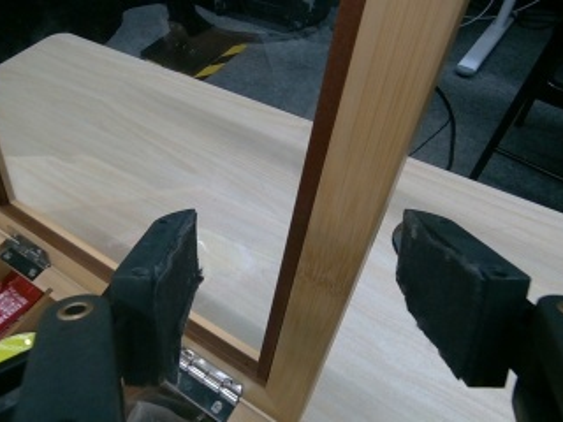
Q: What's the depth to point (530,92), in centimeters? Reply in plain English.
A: Measured from the camera, point (530,92) is 87.0 centimeters away.
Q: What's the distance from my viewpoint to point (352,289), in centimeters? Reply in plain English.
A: Relative to the camera, point (352,289) sits at a depth of 12.1 centimeters.
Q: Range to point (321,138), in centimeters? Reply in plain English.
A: Measured from the camera, point (321,138) is 9.9 centimeters away.
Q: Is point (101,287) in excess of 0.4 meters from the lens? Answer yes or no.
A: no
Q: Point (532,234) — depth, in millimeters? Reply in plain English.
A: Point (532,234) sits 313 millimeters from the camera.
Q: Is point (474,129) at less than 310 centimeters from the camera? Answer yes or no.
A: yes
